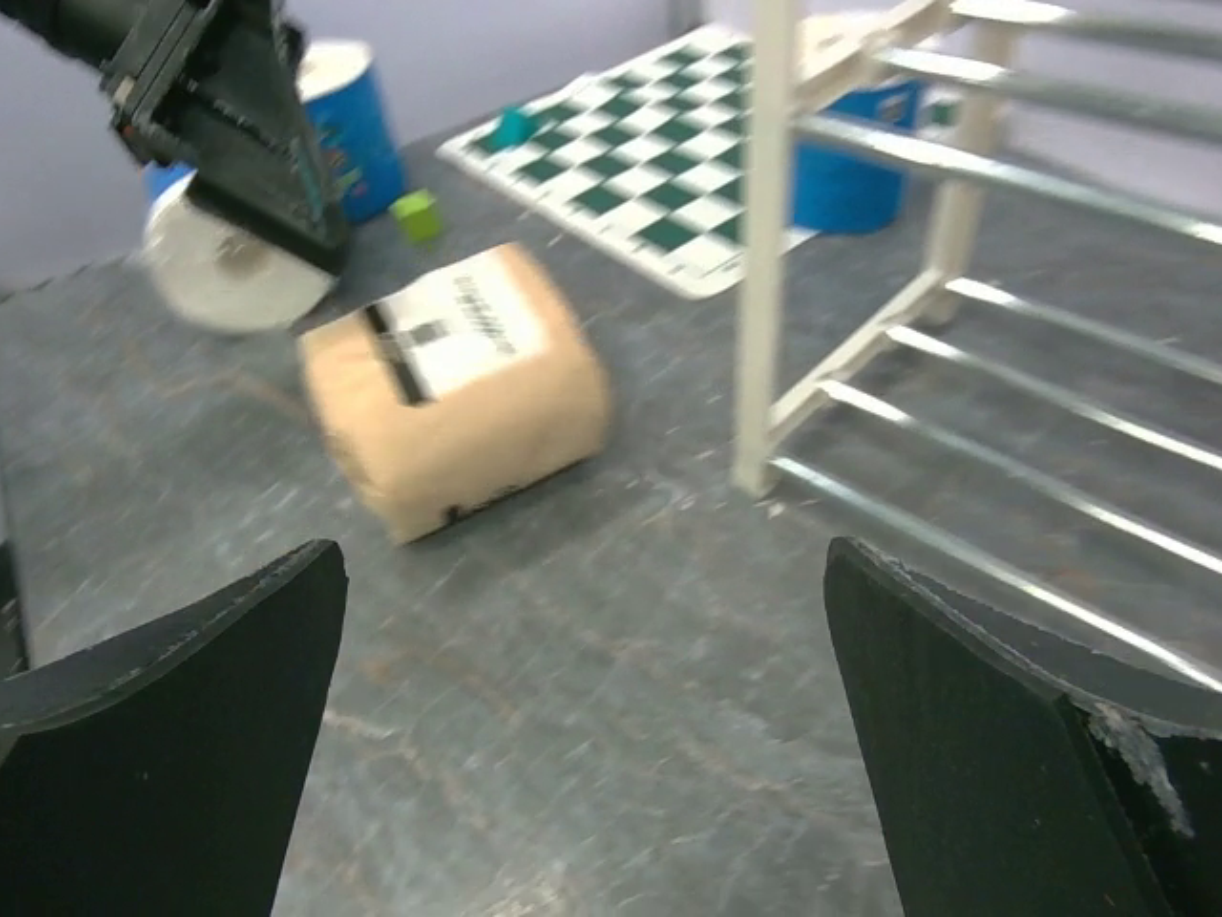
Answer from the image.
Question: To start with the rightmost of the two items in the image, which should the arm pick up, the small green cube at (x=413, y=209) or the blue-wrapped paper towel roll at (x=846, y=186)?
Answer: The blue-wrapped paper towel roll

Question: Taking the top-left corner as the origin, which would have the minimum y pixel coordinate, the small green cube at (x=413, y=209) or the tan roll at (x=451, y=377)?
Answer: The small green cube

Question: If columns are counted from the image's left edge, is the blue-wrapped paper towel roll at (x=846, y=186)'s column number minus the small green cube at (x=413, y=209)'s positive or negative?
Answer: Positive

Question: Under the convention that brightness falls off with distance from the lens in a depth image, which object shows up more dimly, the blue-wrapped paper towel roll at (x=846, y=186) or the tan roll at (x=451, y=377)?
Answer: The blue-wrapped paper towel roll

